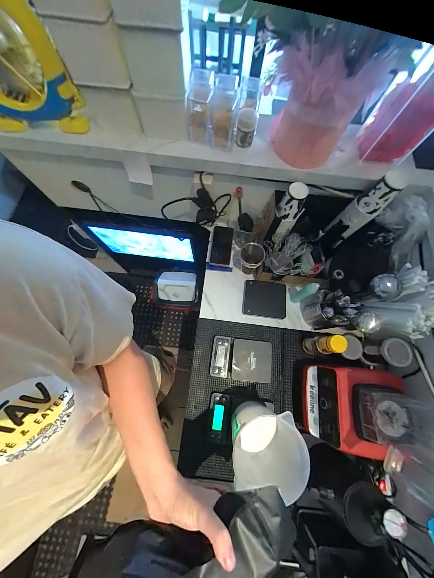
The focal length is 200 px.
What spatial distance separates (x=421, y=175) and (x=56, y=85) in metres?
0.894

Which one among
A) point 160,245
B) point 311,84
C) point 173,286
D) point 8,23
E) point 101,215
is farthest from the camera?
point 173,286

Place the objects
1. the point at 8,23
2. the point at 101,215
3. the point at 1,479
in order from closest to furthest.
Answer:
the point at 1,479, the point at 8,23, the point at 101,215

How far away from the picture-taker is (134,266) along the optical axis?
139.3 cm

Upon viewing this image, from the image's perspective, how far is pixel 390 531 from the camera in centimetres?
37.6

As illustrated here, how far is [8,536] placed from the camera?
0.220 meters

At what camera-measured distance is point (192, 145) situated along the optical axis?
20.11 inches

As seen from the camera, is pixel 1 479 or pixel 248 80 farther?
pixel 248 80

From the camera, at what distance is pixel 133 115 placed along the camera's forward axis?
0.498 meters

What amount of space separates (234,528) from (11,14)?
950mm

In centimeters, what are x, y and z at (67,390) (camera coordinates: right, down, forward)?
(-16.0, 10.8, 21.1)

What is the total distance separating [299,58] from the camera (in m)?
0.363

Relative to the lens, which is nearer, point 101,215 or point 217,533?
point 217,533

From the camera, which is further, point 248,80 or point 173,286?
point 173,286

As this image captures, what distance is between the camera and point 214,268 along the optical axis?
0.736 meters

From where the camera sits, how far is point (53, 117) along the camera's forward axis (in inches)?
19.69

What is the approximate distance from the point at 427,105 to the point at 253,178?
357mm

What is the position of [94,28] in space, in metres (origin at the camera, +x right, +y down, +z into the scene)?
(-0.210, -0.447, 0.338)

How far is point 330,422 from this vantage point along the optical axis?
0.477 meters

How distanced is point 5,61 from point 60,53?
13.2 centimetres

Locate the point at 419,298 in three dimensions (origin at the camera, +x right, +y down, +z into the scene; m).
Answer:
(0.486, 0.022, 0.473)

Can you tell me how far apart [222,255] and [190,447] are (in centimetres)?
82.5

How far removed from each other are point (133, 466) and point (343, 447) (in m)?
0.453
